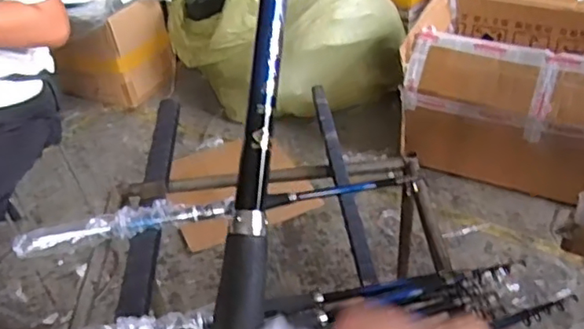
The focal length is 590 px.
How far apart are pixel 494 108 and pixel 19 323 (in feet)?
4.218

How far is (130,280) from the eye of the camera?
81.7 cm

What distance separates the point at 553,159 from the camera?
1429 millimetres

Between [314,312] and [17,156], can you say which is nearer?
[314,312]

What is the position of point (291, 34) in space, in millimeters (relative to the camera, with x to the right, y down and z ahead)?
(-2, -421, 1908)

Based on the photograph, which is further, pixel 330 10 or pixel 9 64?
pixel 330 10

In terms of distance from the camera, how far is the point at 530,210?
1.534 metres

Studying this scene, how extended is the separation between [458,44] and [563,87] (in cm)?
28.0

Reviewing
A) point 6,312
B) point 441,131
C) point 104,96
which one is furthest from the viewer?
point 104,96

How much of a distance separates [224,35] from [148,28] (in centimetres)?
33.1

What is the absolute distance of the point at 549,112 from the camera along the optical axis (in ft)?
4.739

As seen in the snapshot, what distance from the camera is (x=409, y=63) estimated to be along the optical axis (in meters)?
1.557

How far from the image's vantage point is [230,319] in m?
0.272

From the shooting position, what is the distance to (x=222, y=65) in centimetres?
197.5

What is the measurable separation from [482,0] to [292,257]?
38.49 inches

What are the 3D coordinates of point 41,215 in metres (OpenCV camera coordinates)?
(-0.744, 0.152, 1.755)

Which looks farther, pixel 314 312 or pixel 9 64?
pixel 9 64

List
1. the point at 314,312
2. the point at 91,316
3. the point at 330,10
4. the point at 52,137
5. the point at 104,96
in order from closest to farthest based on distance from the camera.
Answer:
1. the point at 314,312
2. the point at 91,316
3. the point at 52,137
4. the point at 330,10
5. the point at 104,96

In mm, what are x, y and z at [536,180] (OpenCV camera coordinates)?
(628, 42, 1490)

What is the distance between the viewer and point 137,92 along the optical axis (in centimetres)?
209.5

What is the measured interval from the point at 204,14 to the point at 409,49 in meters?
0.732

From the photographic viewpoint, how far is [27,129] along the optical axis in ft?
3.766

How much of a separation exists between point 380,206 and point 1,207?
3.062ft
